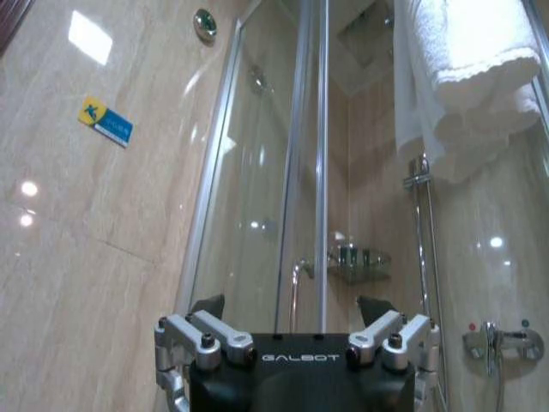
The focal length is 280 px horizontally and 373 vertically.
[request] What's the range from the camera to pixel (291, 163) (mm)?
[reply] Pixel (291, 163) sits about 612 mm away.
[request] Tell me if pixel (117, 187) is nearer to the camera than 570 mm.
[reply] no
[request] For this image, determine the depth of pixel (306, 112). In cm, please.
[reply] It's about 66.4 cm away.
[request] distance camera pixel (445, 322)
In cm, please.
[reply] Looks like 103.5 cm.
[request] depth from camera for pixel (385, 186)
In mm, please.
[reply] I'd estimate 1399 mm.
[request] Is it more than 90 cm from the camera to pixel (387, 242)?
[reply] yes
